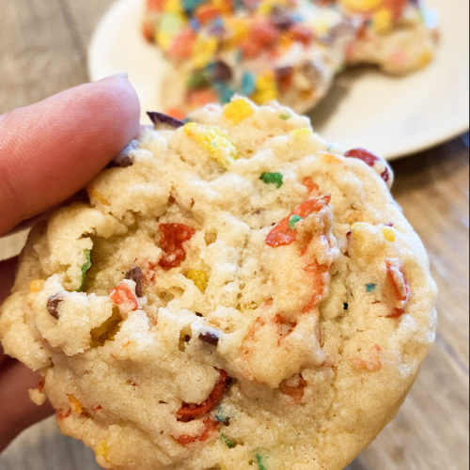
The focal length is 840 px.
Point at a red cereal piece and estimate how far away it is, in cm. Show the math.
Location: (283, 227)
Endpoints: (268, 244), (328, 195)
Apparent span = sqrt((328 - 268)^2 + (244 - 195)^2) = 77 px
Actual span: about 1.2 cm
Distance = focal length * actual span / apparent span = 840 * 1.2 / 77 = 13.1 cm
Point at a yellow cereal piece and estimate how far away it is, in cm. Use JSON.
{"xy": [212, 142], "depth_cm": 13.4}
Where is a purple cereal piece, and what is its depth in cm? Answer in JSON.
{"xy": [164, 119], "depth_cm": 14.4}
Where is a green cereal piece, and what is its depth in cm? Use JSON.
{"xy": [85, 268], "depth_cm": 12.7}
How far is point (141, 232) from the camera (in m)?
0.133
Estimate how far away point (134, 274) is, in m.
0.126
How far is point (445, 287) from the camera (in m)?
0.190
